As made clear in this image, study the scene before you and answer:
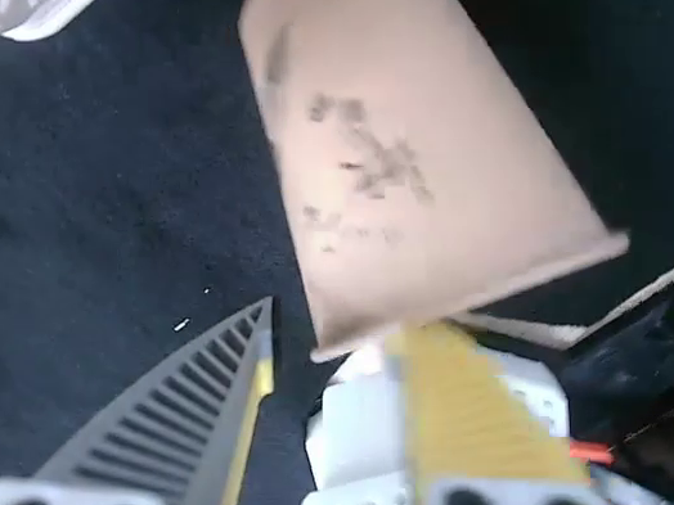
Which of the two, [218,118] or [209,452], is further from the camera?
[218,118]

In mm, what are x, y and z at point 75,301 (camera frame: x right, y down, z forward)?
(-100, 19, 221)

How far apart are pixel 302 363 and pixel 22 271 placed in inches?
4.42

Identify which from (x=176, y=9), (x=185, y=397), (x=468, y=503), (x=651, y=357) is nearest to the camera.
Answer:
(x=468, y=503)

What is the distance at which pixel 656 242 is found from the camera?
0.21m

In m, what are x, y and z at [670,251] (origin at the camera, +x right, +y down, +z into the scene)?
(0.119, -0.001, 0.217)

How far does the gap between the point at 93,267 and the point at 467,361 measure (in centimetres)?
15.7

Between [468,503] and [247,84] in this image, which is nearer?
[468,503]

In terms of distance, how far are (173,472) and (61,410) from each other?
0.617 ft

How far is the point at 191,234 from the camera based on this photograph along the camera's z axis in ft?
0.69

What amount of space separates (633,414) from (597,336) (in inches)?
1.67

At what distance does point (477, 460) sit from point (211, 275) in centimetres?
15.0

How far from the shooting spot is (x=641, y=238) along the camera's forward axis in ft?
0.70

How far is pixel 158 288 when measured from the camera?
22.0 cm

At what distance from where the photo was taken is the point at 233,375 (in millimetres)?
107

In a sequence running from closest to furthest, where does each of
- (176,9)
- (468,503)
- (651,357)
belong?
(468,503) < (176,9) < (651,357)

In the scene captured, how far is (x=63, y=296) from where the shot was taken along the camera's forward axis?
22.0cm

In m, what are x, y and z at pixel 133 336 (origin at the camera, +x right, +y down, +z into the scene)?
(-0.080, 0.033, 0.229)

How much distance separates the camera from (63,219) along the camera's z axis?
20.6cm

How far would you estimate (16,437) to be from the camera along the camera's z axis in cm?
25.0

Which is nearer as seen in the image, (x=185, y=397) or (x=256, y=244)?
(x=185, y=397)

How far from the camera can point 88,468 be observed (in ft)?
0.27
